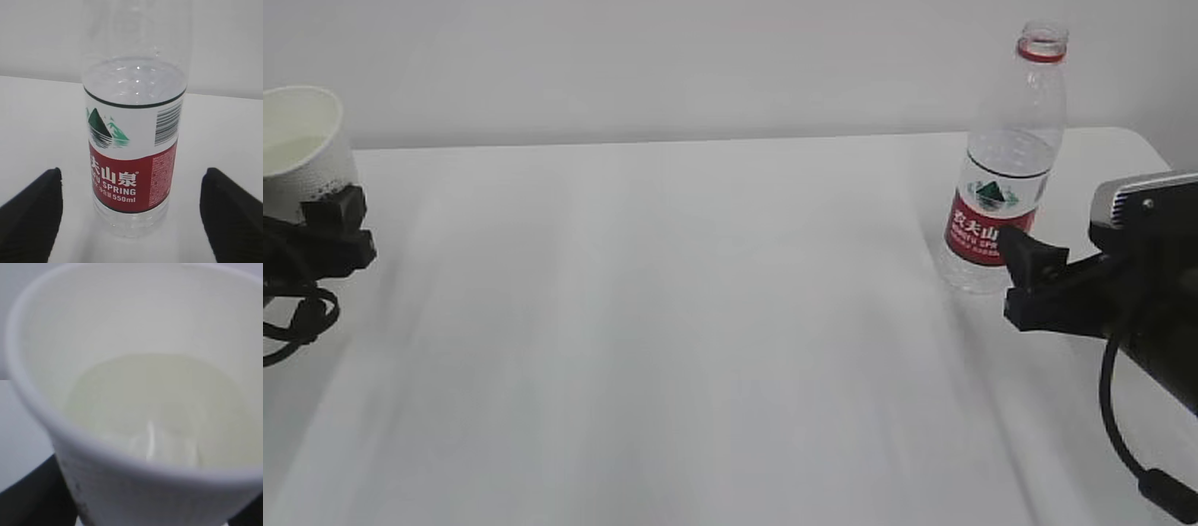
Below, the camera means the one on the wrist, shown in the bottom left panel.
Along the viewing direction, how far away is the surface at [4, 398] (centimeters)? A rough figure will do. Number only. 34
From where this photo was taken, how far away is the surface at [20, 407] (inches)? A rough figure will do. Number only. 13
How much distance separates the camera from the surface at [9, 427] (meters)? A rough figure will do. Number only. 0.30
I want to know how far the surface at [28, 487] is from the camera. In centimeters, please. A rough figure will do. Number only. 8
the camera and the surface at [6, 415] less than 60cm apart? Yes.
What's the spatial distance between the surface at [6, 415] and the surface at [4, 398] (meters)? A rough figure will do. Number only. 0.03
